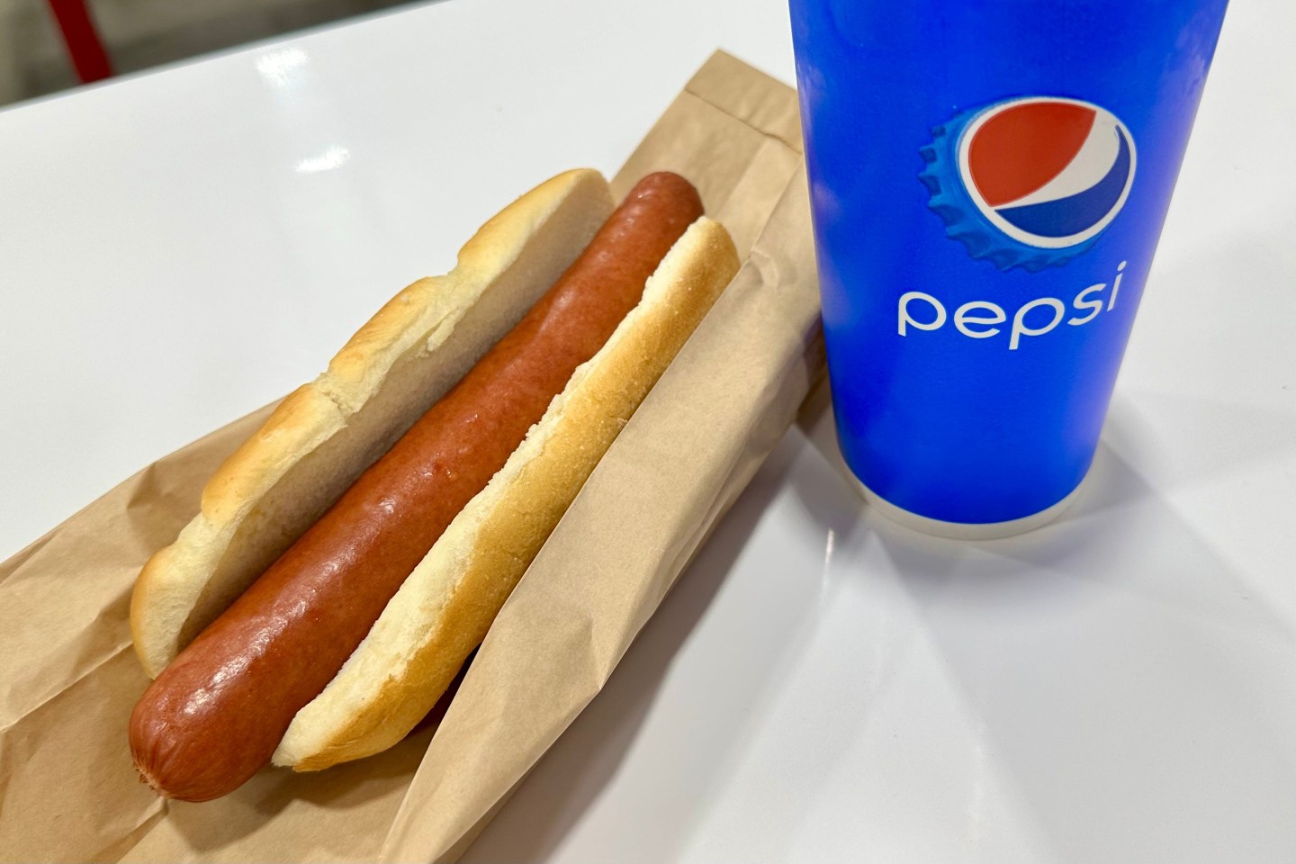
### Say the depth of the hot dog bun seen at (507, 524).
approx. 319 mm

### I'd like the real length of the hot dog seen at (420, 506), please.
approx. 169 mm

### Tell me the distance from the viewpoint to the hot dog seen at (420, 506).
approx. 319 mm

